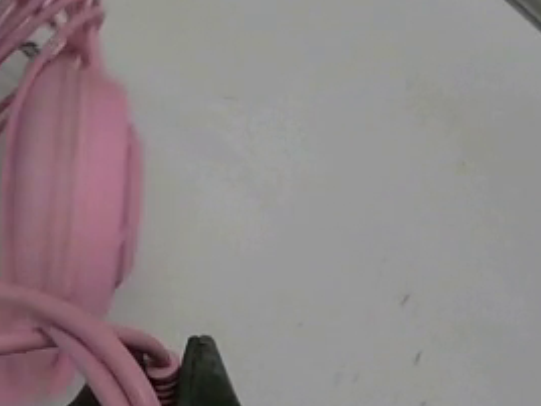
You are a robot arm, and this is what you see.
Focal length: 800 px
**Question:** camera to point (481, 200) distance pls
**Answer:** In camera coordinates, point (481, 200) has a depth of 57.2cm.

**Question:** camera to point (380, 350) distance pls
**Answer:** In camera coordinates, point (380, 350) has a depth of 48.0cm.

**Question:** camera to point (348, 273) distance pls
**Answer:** In camera coordinates, point (348, 273) has a depth of 48.6cm.

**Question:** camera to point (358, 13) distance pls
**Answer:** In camera coordinates, point (358, 13) has a depth of 57.0cm.

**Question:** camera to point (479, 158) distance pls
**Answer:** In camera coordinates, point (479, 158) has a depth of 58.6cm.

